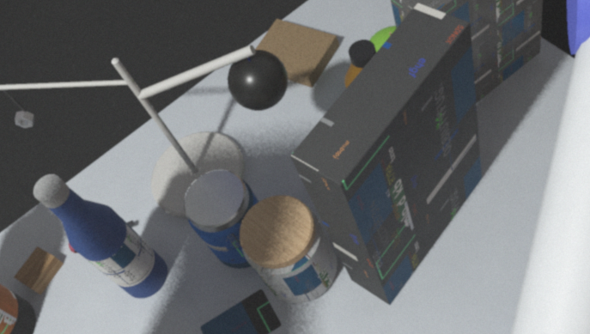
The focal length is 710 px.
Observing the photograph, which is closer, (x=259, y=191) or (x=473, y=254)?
(x=473, y=254)

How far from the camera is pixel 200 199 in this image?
0.794 m

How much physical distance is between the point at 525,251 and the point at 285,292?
0.269 m

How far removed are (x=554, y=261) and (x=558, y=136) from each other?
0.077m

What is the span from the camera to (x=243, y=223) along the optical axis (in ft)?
2.510

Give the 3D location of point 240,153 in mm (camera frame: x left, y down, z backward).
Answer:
(72, -18, -942)

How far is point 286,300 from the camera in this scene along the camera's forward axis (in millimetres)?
818

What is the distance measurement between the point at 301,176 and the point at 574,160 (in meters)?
0.264

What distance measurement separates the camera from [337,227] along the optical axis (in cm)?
67.5

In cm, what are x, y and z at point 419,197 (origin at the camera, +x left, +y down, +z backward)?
(-12.5, 3.0, -71.3)

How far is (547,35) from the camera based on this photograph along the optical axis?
1102mm

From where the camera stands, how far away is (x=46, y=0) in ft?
7.281

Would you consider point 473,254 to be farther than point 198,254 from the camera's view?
No

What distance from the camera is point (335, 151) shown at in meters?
0.584

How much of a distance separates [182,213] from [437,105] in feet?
1.318

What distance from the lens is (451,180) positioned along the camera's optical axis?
30.09 inches

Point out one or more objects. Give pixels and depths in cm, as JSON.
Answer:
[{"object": "jar", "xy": [220, 213], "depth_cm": 77.8}, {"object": "nut", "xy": [24, 119], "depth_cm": 82.7}, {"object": "bottle", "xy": [104, 239], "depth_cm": 76.2}, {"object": "card", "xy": [240, 326], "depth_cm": 82.6}]

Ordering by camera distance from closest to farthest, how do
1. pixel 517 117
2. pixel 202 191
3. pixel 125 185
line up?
pixel 202 191
pixel 517 117
pixel 125 185
